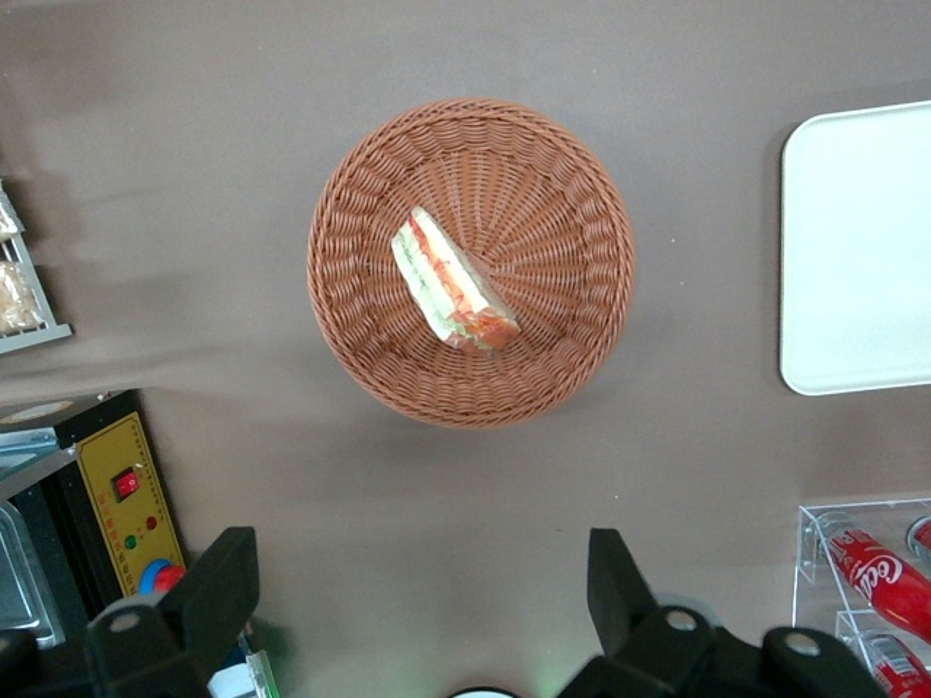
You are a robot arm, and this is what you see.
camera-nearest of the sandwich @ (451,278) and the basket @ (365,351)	sandwich
